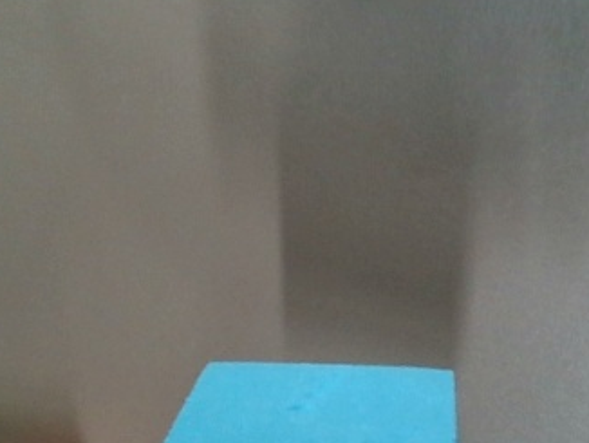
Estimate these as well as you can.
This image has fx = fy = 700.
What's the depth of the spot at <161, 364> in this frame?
282 millimetres

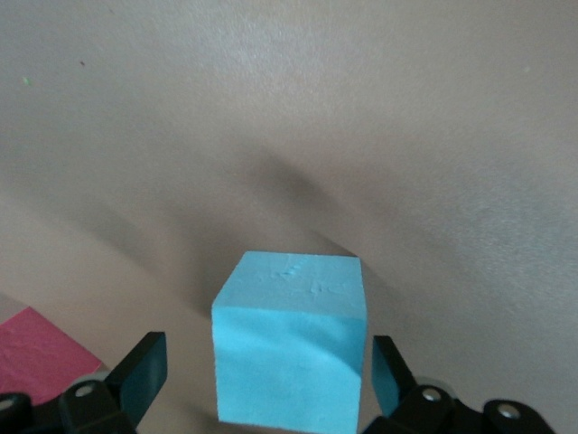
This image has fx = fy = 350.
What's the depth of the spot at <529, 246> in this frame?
173 millimetres

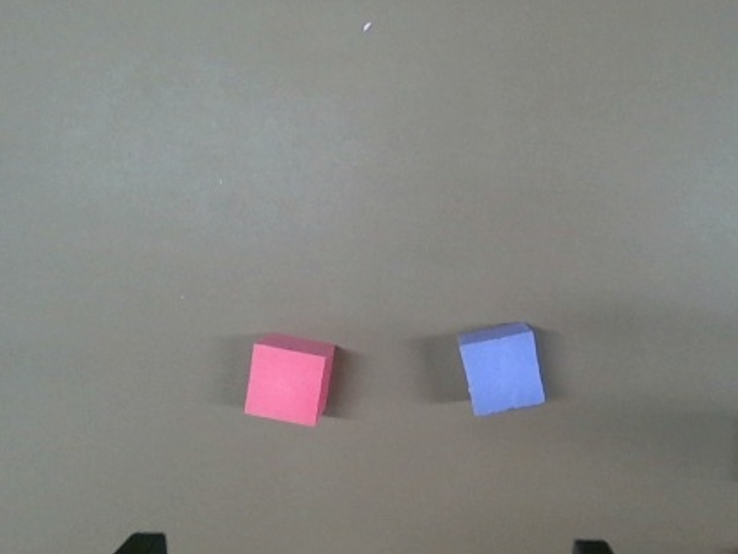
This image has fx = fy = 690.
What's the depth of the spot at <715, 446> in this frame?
587 millimetres

